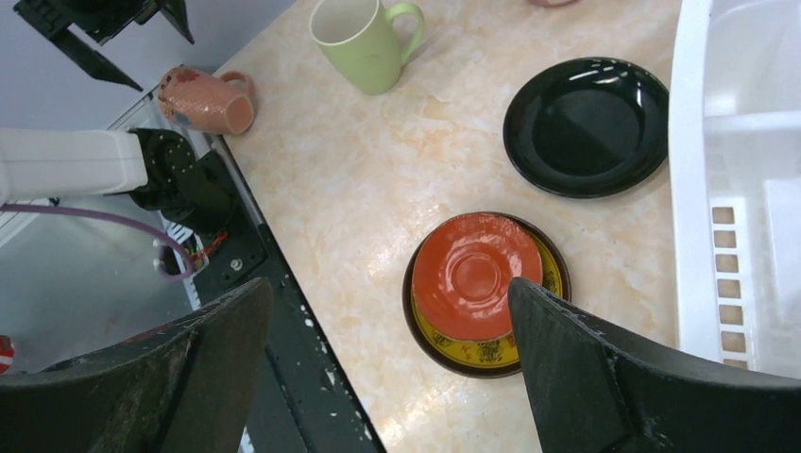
Suppose the black plate at (585,125) gets bumped leftward in the photo. Does that move it toward the centre?
A: no
B: yes
-> B
Someone sees this photo reflected in a mirror. Which half, left or right, should they look at to find the black plate at (585,125)?
A: right
B: left
-> B
